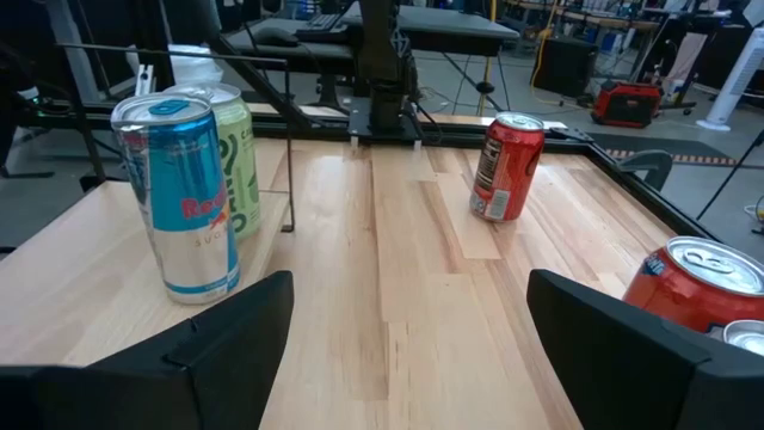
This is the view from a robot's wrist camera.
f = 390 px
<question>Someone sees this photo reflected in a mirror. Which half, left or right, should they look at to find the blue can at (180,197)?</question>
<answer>Right</answer>
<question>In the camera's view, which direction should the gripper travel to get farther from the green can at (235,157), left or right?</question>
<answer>Right</answer>
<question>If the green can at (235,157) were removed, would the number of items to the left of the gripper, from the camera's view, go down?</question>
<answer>Yes</answer>
